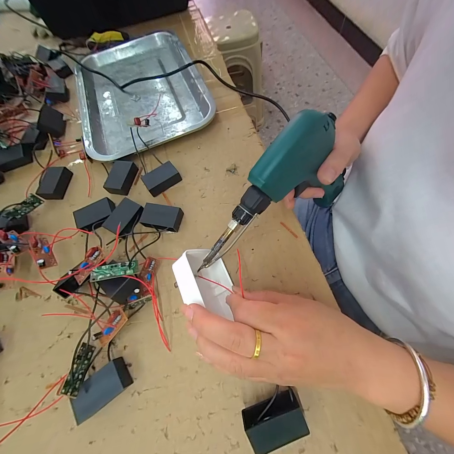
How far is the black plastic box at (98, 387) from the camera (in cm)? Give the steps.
Edge pixels: (72, 411), (127, 367)
Actual span ~ 6.8 cm
Span in the image = sqrt((127 - 72)**2 + (411 - 367)**2) = 70 px
Focal length ~ 200 px
Depth = focal length * actual span / span in the image = 200 * 6.8 / 70 = 19.4 cm
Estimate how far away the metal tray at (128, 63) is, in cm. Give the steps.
Edge pixels: (83, 142), (212, 96)
Actual span ~ 24.3 cm
Span in the image = sqrt((212 - 83)**2 + (142 - 96)**2) = 137 px
Depth = focal length * actual span / span in the image = 200 * 24.3 / 137 = 35.5 cm
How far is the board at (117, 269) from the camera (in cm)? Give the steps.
Edge pixels: (90, 275), (138, 267)
Actual span ~ 5.1 cm
Span in the image = sqrt((138 - 90)**2 + (275 - 267)**2) = 49 px
Depth = focal length * actual span / span in the image = 200 * 5.1 / 49 = 20.8 cm
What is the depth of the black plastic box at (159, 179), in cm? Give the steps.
Edge pixels: (146, 187), (176, 169)
Actual span ~ 5.0 cm
Span in the image = sqrt((176 - 146)**2 + (187 - 169)**2) = 35 px
Depth = focal length * actual span / span in the image = 200 * 5.0 / 35 = 28.6 cm
